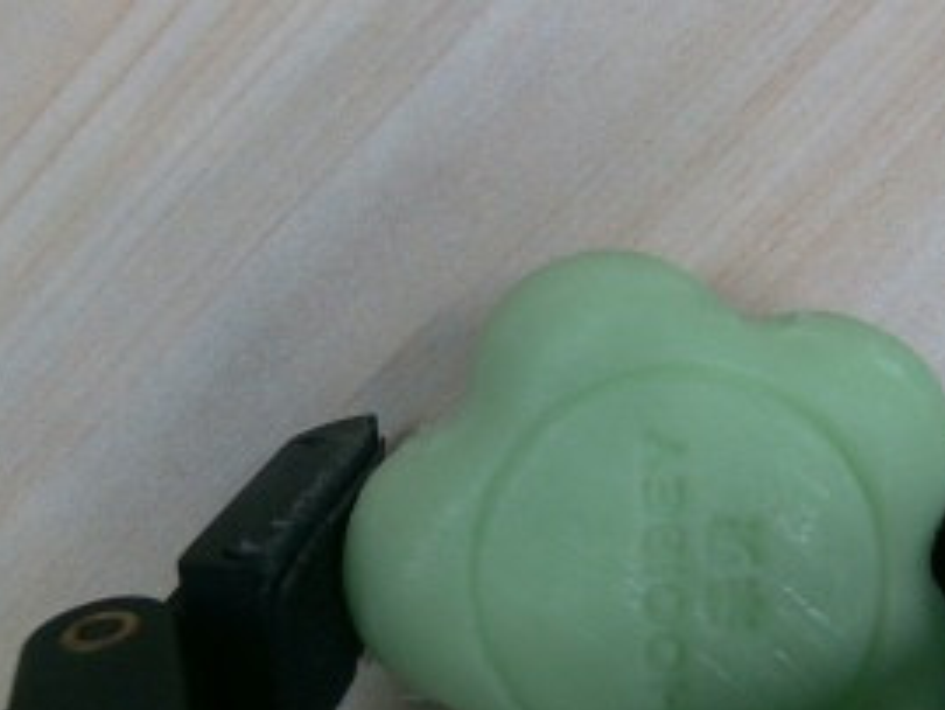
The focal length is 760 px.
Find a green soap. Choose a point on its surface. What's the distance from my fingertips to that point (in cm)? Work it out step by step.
Where the fingertips would meet: at (628, 470), depth ≈ 11.4 cm
Green soap: at (642, 585), depth ≈ 6.7 cm
Ahead = object depth − fingertip depth = 6.7 − 11.4 = -4.7 cm
Right of the fingertips ≈ -0.3 cm
Down from the fingertips ≈ 0.7 cm
Distance = √(ahead² + right² + down²) = √((-4.7)² + (-0.3)² + 0.7²) = 4.8 cm
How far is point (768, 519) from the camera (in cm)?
6.7
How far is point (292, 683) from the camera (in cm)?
6.8
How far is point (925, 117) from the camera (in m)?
0.107
